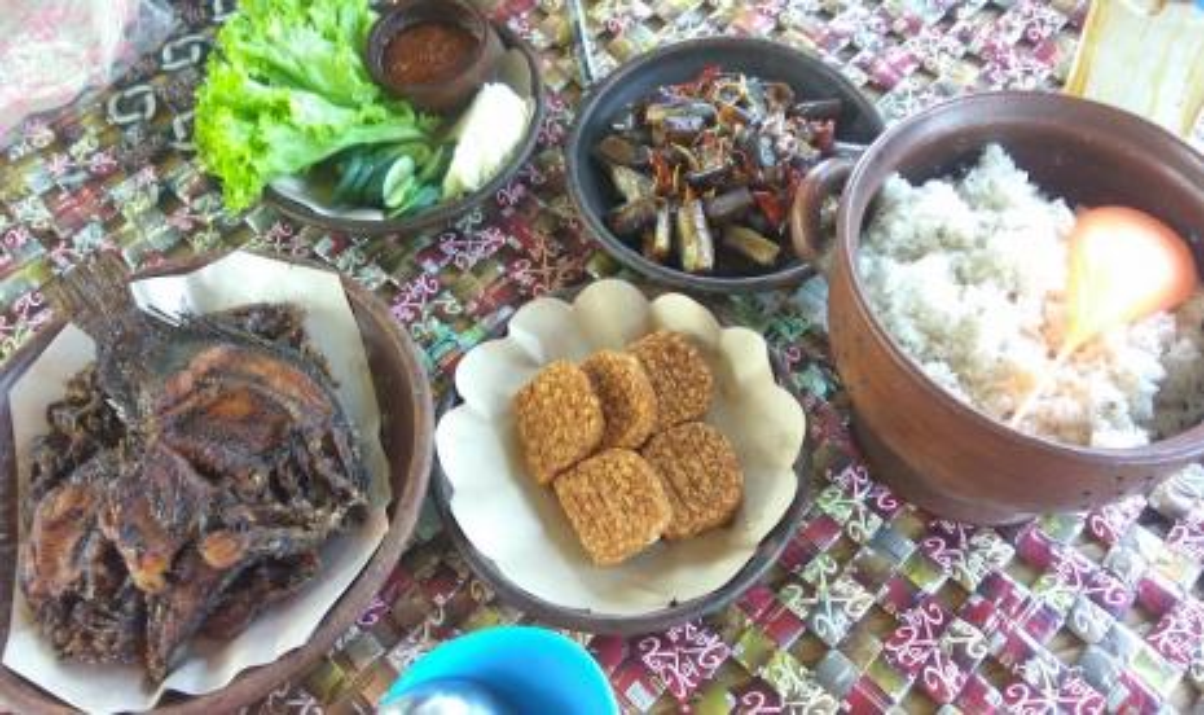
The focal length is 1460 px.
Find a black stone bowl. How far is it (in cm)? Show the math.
Pixel: (684, 71)
Opposite edges: (578, 205), (835, 68)
Apparent size = sqrt((835 - 578)^2 + (205 - 68)^2) = 291 px
Physical size: about 17.2 cm
Depth = focal length * physical size / apparent size = 1460 * 17.2 / 291 = 86.3 cm
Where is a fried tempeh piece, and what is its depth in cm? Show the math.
Pixel: (557, 420)
Opposite edges: (545, 483), (568, 363)
Apparent size = sqrt((568 - 545)^2 + (483 - 363)^2) = 122 px
Physical size: about 6.0 cm
Depth = focal length * physical size / apparent size = 1460 * 6.0 / 122 = 71.8 cm
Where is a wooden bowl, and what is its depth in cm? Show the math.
Pixel: (658, 615)
Opposite edges: (469, 566), (801, 522)
Apparent size = sqrt((801 - 469)^2 + (566 - 522)^2) = 335 px
Physical size: about 15.7 cm
Depth = focal length * physical size / apparent size = 1460 * 15.7 / 335 = 68.4 cm
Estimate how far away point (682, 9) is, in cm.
93.9
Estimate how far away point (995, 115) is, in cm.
69.6
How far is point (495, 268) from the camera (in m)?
0.834
